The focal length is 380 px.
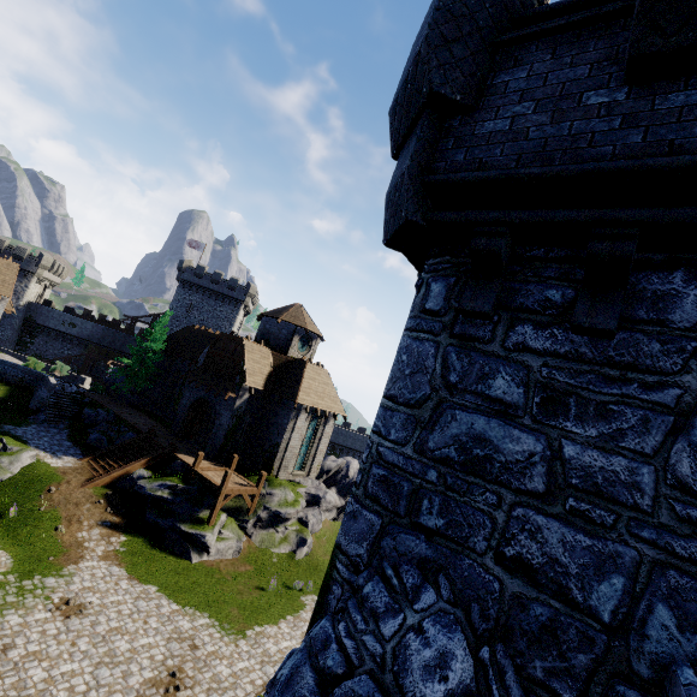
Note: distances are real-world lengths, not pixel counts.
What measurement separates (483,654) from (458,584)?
0.47m

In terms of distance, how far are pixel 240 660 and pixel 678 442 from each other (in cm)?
1897

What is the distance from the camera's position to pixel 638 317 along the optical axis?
3.29 meters

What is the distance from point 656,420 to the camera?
3.05m

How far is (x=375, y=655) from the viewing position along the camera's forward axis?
319 cm

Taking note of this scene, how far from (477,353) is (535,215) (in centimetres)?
138

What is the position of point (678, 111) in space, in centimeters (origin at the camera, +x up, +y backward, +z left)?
(189, -311, -262)

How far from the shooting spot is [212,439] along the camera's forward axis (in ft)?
92.2

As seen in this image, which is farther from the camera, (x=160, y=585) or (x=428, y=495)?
(x=160, y=585)

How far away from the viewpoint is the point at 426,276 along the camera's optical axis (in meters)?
4.53

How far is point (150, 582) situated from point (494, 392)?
21.4 m

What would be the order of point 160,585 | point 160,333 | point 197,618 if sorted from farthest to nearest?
point 160,333, point 160,585, point 197,618

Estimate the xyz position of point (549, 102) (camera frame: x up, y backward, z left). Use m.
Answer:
(2.37, -3.70, -1.93)

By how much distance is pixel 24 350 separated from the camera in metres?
52.2

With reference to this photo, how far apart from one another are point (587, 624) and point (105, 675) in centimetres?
1679

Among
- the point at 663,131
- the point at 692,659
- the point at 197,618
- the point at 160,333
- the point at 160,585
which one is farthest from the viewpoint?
the point at 160,333

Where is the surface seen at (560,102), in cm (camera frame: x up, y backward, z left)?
(233, -365, -200)

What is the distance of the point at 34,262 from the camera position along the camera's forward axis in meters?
50.5

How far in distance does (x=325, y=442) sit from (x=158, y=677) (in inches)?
779

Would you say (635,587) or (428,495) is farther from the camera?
(428,495)

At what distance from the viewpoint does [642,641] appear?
277 cm

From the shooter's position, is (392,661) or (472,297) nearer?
(392,661)

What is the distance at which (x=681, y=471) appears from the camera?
2.90m
